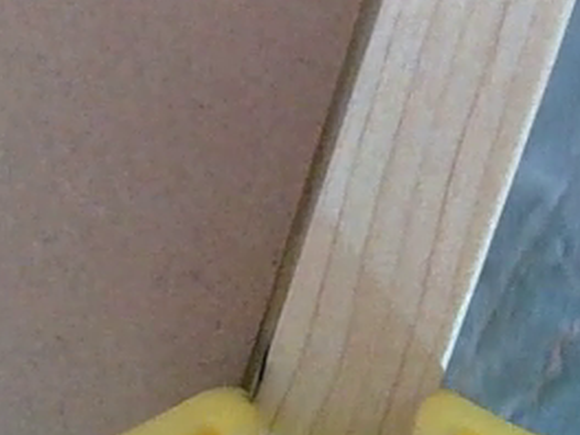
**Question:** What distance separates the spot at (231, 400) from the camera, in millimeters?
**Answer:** approx. 91 mm

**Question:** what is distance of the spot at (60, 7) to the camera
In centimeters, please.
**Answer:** approx. 11.0 cm

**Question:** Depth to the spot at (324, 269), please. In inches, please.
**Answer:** approx. 4.2 in

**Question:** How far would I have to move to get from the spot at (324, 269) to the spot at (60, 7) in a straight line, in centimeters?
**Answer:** approx. 4.7 cm

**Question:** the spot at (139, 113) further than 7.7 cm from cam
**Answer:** yes

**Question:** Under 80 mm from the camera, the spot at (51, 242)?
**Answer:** no

